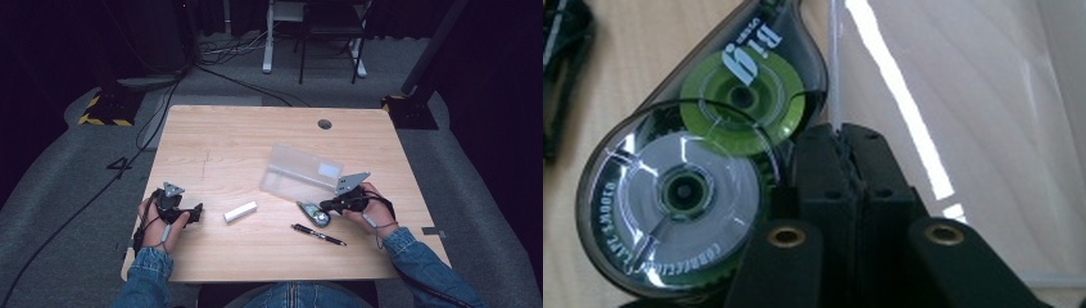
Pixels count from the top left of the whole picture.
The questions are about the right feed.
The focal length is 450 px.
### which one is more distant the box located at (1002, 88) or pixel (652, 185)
box located at (1002, 88)

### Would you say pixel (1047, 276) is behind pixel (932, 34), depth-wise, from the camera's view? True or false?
False.

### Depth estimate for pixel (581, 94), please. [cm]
12.4

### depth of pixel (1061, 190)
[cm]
12.2

